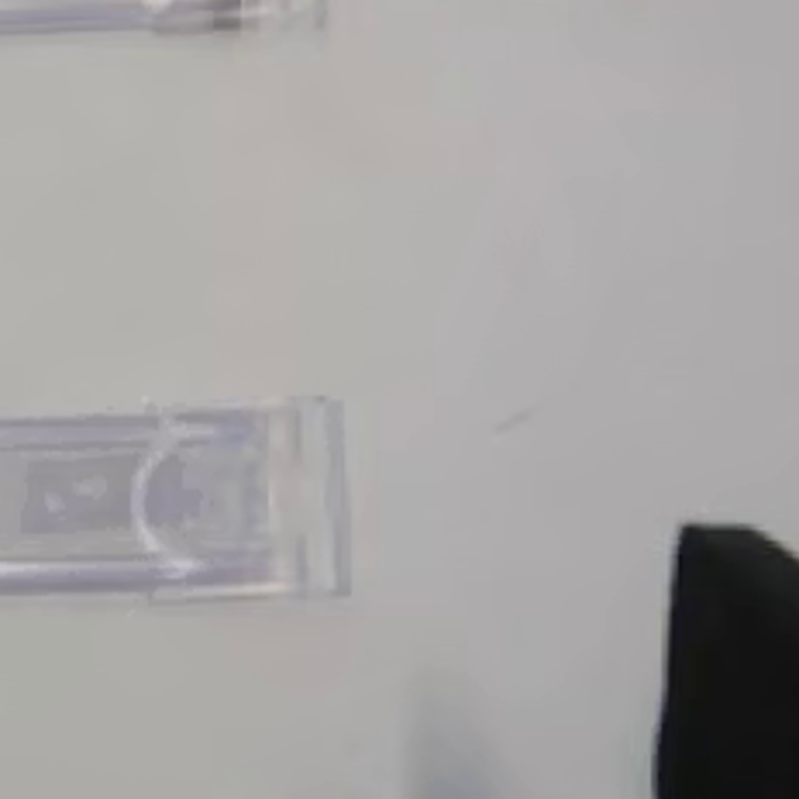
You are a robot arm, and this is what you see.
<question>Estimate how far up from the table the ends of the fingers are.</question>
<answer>7.6 inches</answer>
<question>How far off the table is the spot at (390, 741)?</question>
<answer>0.0 inches</answer>
